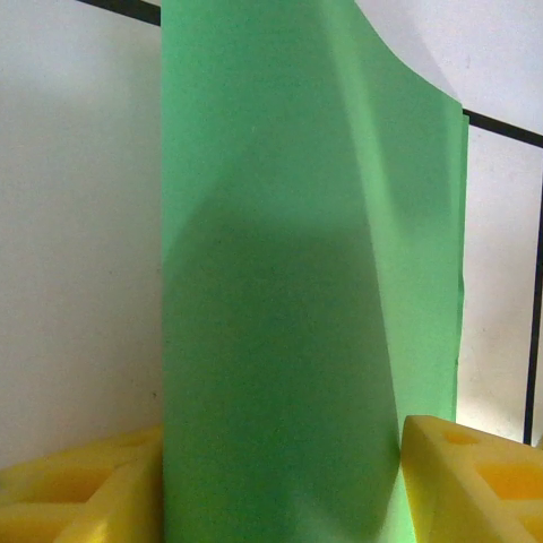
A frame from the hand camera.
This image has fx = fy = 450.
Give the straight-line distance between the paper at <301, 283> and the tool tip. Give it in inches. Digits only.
1.7
